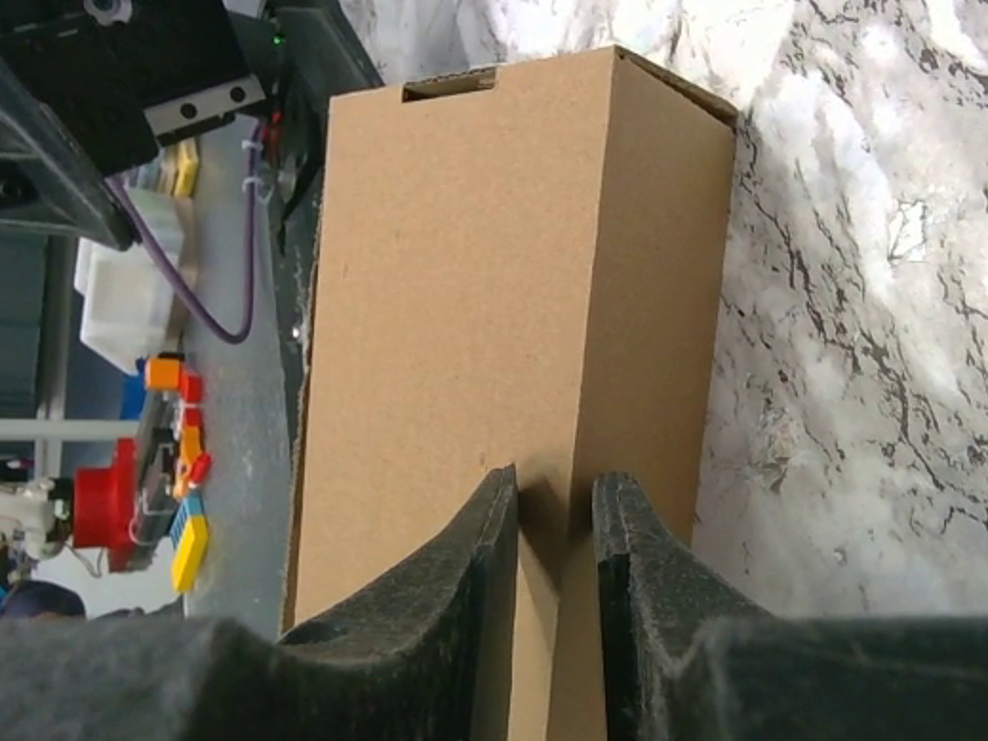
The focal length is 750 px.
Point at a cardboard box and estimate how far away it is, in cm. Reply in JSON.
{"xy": [526, 216], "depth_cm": 14.9}
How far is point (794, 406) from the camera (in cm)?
16.1
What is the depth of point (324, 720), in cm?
4.4
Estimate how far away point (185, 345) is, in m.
0.851
